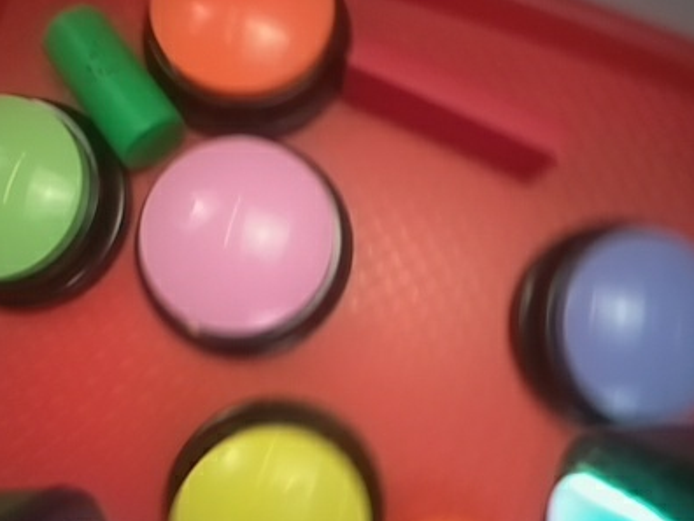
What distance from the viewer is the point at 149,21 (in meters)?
0.221

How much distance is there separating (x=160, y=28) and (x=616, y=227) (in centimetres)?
18.9

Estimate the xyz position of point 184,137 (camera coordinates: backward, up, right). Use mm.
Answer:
(-242, 51, -67)

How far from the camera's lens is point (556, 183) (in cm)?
25.5

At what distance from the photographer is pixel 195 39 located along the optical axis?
0.219 meters

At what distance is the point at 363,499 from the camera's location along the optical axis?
8.04 inches

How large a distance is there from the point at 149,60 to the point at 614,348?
211 mm

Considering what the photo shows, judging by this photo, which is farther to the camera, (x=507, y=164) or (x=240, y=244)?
(x=507, y=164)

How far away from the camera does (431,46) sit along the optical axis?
10.34 inches

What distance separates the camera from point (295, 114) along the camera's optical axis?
24.1cm

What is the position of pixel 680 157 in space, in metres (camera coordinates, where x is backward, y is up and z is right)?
(-0.260, 0.047, 0.151)

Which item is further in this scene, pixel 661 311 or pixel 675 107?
pixel 675 107

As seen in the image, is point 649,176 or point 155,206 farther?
point 649,176

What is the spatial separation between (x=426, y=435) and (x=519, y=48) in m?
0.176

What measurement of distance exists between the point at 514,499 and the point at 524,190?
132mm

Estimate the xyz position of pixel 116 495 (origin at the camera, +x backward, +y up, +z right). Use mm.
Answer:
(-228, -96, -95)

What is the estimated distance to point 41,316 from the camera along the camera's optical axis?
0.237 m

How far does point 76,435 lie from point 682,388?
0.241 meters

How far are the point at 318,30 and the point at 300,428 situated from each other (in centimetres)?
15.0

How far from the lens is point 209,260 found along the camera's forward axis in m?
0.208

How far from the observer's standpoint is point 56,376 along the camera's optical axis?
234mm
